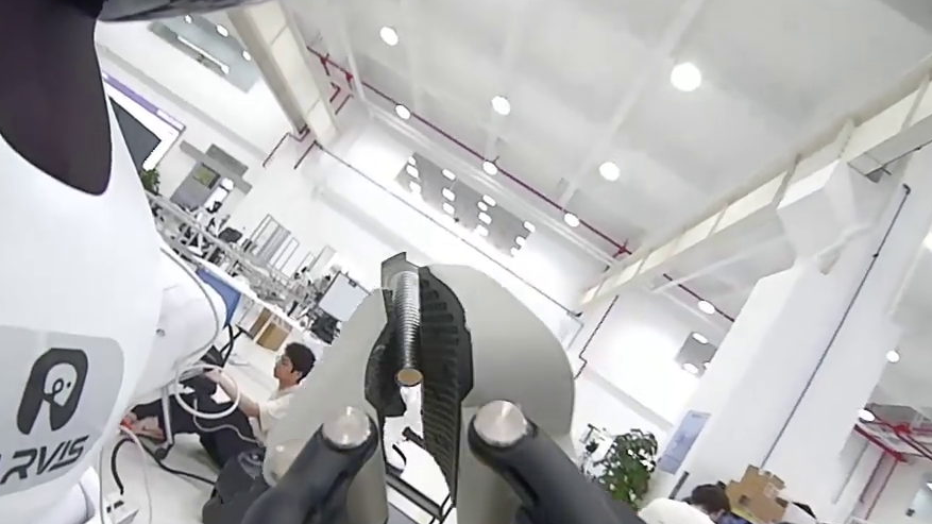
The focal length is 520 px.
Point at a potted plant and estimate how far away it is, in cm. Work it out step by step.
Position in the image: (625, 471)
Edges: (604, 453), (652, 475)
Apparent size = √((652 - 604)² + (475 - 453)²) = 53 px
True size ≈ 51.2 cm
Distance from the camera = focal length × true size / apparent size = 520 × 51.2 / 53 = 502.3 cm
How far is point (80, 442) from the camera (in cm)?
21.4
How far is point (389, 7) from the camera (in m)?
6.219
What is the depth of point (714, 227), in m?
5.620
